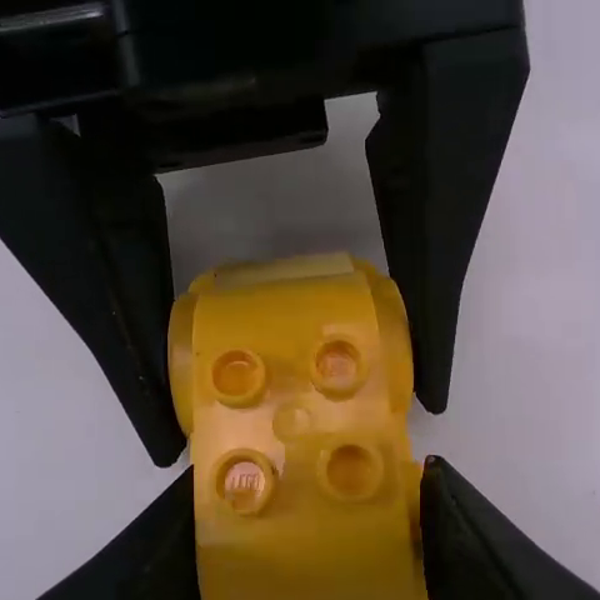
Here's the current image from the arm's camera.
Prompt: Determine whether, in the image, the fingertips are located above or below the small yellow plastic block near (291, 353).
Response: below

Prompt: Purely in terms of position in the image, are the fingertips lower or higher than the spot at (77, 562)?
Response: higher

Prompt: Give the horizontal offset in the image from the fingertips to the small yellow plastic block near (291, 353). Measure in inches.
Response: 0.2 to the left

